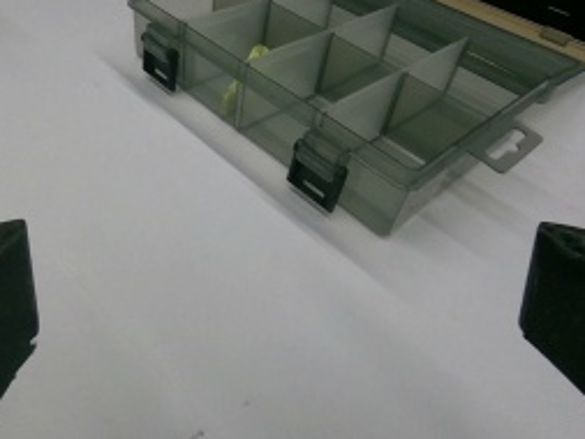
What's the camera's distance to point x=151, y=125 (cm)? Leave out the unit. 25.7
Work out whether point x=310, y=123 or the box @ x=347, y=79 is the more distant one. box @ x=347, y=79
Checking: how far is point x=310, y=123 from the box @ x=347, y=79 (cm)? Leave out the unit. 7.1
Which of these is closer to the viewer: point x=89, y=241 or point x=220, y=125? point x=89, y=241
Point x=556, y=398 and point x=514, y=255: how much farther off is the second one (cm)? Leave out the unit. 4.6
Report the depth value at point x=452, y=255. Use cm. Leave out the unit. 22.9
